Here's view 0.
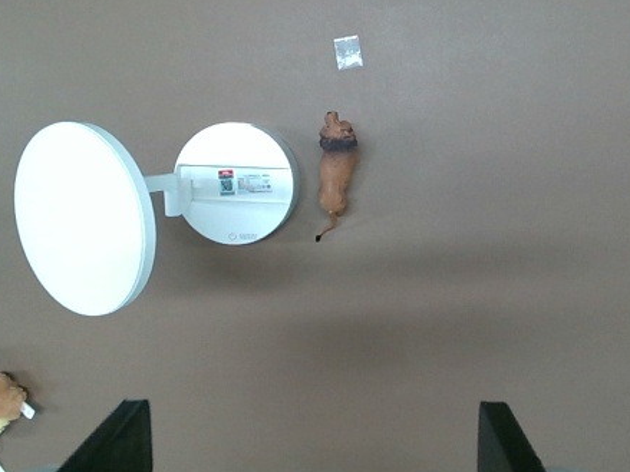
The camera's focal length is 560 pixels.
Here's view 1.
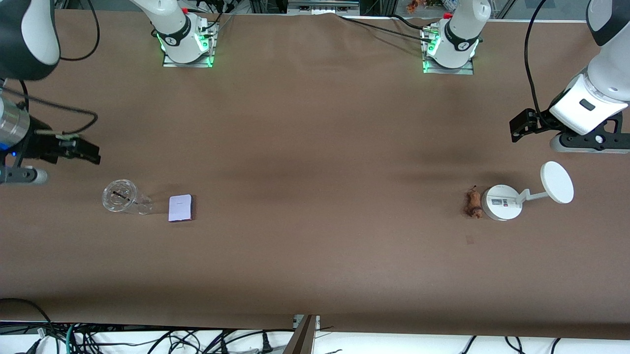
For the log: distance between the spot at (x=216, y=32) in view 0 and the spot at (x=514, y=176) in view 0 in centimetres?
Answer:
That's roughly 32.4 cm.
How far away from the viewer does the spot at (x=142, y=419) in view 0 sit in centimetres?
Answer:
Close to 15.1 cm.
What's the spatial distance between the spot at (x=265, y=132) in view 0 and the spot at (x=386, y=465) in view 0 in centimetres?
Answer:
approx 36.9 cm
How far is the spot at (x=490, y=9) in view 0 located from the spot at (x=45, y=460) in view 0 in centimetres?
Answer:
Best guess: 67.4 cm.
